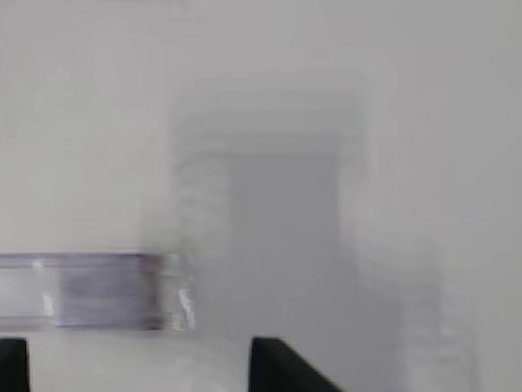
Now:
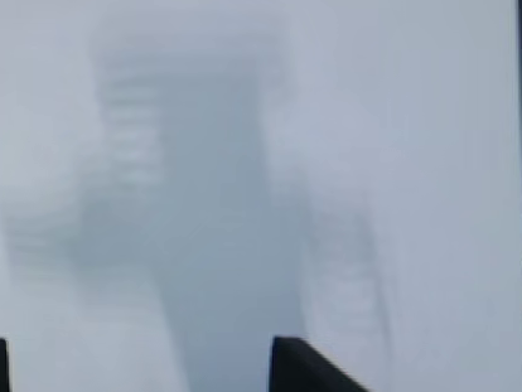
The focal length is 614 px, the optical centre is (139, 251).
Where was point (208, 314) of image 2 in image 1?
[441, 179]
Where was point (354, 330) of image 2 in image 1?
out of view
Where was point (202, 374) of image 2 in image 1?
[423, 243]
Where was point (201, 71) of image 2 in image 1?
out of view
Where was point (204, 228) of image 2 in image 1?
[453, 88]
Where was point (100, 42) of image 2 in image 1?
out of view
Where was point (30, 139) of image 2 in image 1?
out of view
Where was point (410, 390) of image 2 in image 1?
out of view
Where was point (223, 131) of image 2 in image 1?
out of view
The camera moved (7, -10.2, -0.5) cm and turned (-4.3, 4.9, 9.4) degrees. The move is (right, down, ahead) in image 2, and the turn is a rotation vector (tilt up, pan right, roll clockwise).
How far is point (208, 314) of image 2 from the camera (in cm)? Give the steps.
In image 1: (441, 179)
Lens distortion: small
With the camera's turn undone = (441, 179) rotated by (4.3, -4.9, -9.4) degrees = (363, 92)
Shift in y = 92 - 314 = -222 px
Pixels from centre = 92 - 251 = -159 px
Depth = (focal length * move down - pixels from centre * move ahead) / shift = (614 * (-10.2) - (-159) * (-0.5)) / (-222) = (-6262.8 - 79.5) / (-222) = -6342.3 / (-222) = 28.6 cm
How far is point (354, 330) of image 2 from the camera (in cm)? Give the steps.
In image 1: out of view, so can't triangulate
Depth ≈ 29.9 cm
